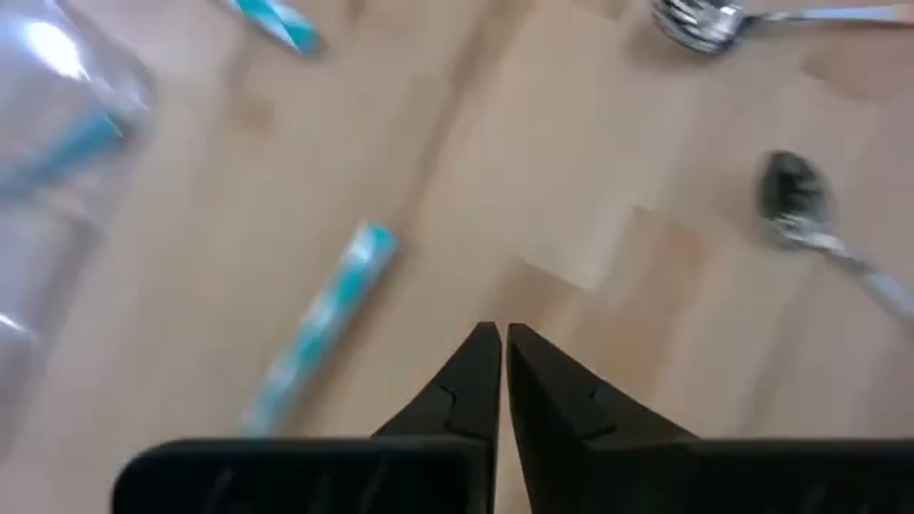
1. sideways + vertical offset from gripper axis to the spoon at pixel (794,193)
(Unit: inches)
right by 5.6 in, then up by 0.5 in
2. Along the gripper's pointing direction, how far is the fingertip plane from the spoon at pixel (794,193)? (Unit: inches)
4.3 in
